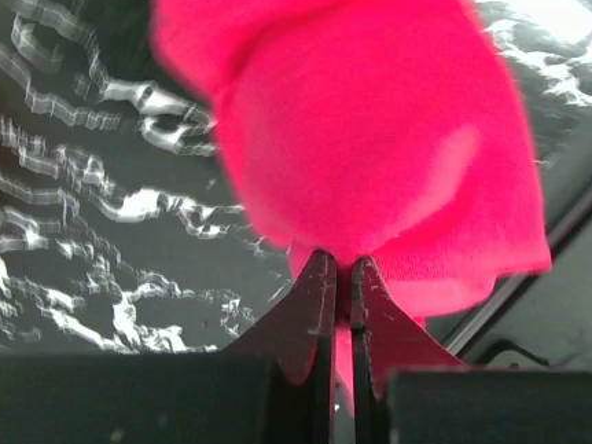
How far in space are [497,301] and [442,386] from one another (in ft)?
1.019

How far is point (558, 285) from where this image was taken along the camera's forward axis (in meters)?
0.308

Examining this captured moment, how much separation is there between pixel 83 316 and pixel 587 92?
323mm

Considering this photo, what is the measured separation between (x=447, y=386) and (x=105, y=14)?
0.911ft

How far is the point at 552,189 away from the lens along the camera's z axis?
0.286 metres

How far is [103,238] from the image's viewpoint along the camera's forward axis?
32.6 cm

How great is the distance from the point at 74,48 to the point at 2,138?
6.8 cm

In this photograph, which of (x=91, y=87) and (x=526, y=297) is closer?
(x=91, y=87)

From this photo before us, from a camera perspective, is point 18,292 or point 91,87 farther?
point 18,292

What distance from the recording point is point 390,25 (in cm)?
18.5

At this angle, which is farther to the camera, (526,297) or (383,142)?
(526,297)

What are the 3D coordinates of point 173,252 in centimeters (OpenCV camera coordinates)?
(-7.1, 1.7, 32.6)

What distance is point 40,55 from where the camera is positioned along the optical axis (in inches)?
11.08

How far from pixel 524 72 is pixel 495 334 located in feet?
0.539

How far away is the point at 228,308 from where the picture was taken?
34.0cm

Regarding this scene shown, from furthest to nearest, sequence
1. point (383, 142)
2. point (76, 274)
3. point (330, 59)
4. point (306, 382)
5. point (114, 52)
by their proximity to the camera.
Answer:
1. point (76, 274)
2. point (114, 52)
3. point (330, 59)
4. point (383, 142)
5. point (306, 382)

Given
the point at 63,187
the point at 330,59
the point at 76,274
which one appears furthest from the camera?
the point at 76,274

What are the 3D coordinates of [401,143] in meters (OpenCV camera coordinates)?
(0.032, -0.024, 0.159)

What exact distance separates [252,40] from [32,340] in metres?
0.264

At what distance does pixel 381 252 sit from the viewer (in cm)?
14.8

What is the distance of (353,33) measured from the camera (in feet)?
0.609

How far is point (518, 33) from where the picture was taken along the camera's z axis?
250mm

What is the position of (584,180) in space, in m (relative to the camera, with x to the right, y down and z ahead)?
(0.161, -0.023, 0.283)
